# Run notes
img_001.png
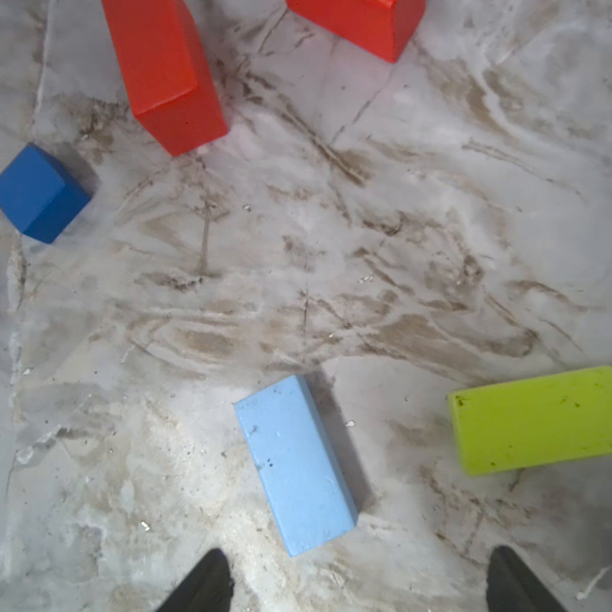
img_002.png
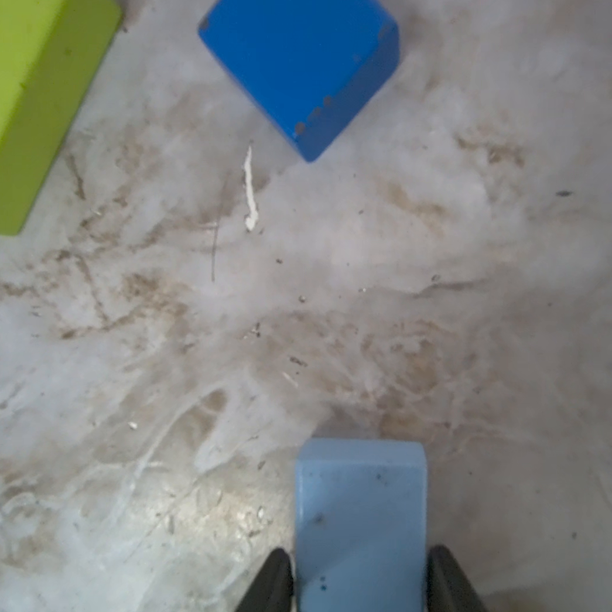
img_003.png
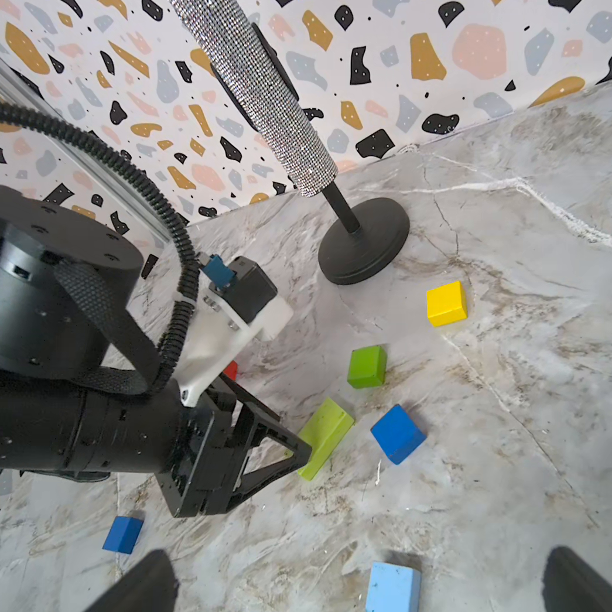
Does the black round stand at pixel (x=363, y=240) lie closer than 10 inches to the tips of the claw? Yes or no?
no
